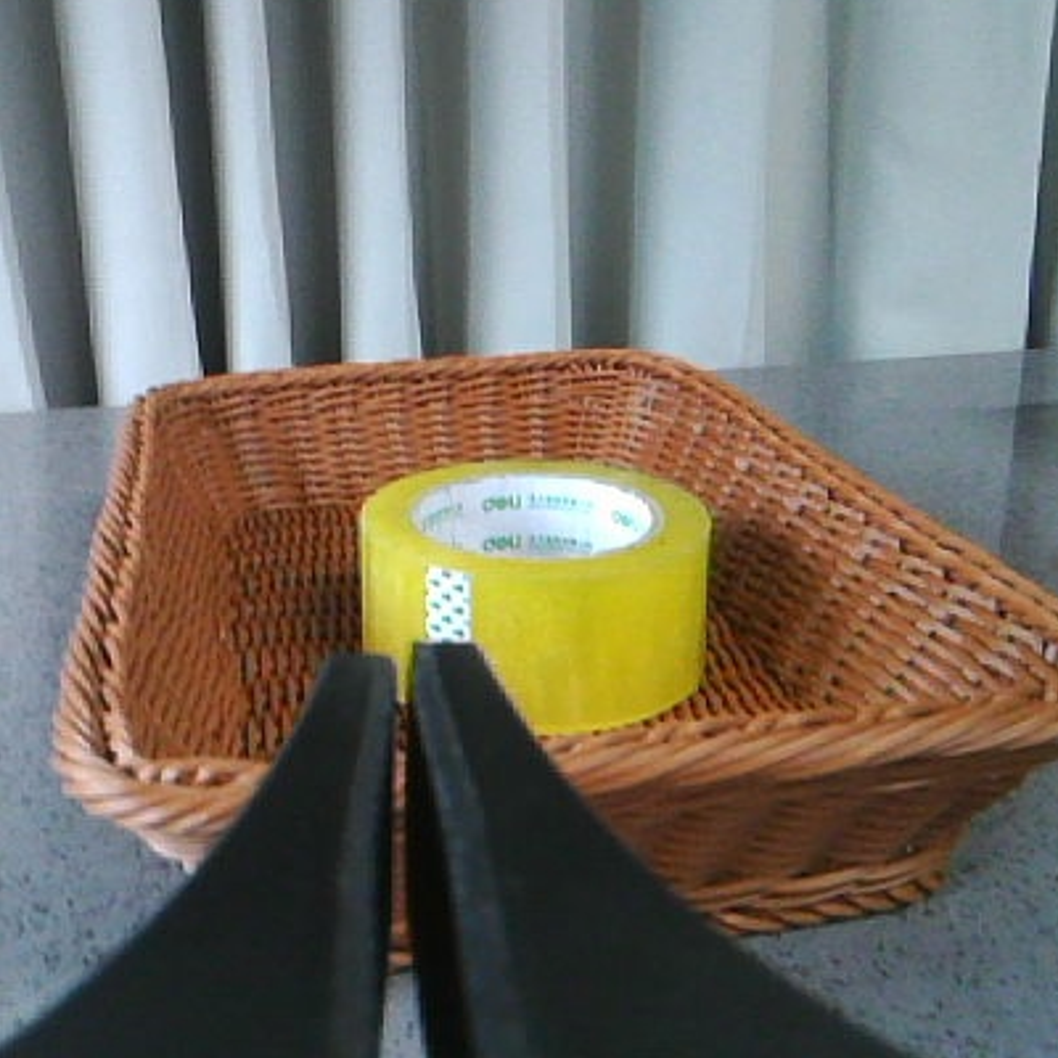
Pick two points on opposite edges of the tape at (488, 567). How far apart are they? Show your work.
Real size ≈ 10.2 cm
Edge pixels: (363, 596), (704, 596)
Size in pixels = 704 - 363 = 341 px
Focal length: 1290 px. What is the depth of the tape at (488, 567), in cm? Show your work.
Depth = focal length * real size / size in pixels = 1290 * 10.2 / 341 = 38.6 cm
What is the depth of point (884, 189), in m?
0.749
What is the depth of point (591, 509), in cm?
44.1
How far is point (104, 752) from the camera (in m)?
0.267
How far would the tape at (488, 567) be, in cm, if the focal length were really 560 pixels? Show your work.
Depth = focal length * real size / size in pixels = 560 * 10.2 / 341 = 16.8 cm
